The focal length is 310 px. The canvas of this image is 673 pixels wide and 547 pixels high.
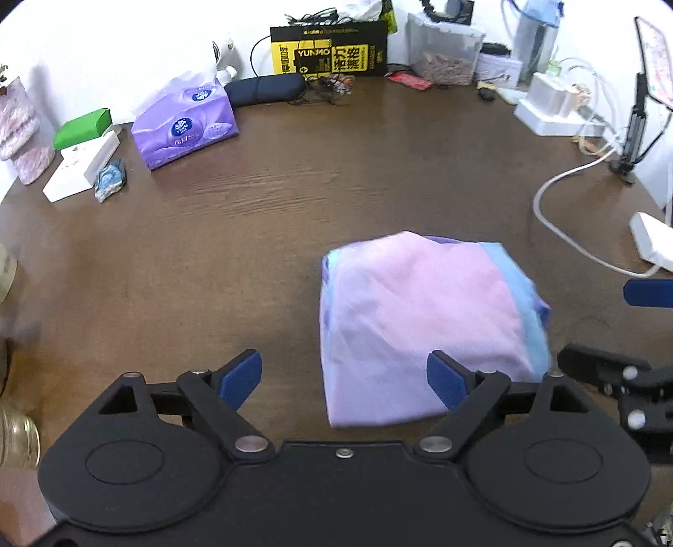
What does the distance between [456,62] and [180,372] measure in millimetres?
573

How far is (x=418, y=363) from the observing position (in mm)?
191

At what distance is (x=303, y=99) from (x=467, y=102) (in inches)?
10.10

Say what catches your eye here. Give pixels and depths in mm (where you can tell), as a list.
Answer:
- dark wooden table (261,219): 283 mm
- folded garment (421,324): 202 mm
- white cable (544,219)
- purple tissue pack (185,120): 304 mm

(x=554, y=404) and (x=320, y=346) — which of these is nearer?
(x=554, y=404)

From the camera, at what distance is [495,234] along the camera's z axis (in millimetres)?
272

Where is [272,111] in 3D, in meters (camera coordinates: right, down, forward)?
(-0.103, -0.239, 0.393)

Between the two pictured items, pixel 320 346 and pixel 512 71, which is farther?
pixel 512 71

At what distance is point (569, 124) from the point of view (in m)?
0.367

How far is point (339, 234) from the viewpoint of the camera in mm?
272

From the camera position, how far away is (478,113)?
39.9 cm

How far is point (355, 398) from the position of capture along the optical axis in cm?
18.8

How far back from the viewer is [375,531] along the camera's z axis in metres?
0.038

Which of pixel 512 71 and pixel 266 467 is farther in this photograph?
pixel 512 71

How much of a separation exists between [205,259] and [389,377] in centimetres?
18.4

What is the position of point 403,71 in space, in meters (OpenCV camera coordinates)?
(0.103, -0.371, 0.467)

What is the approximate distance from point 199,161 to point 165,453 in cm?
36.7

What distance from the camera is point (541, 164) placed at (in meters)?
0.338
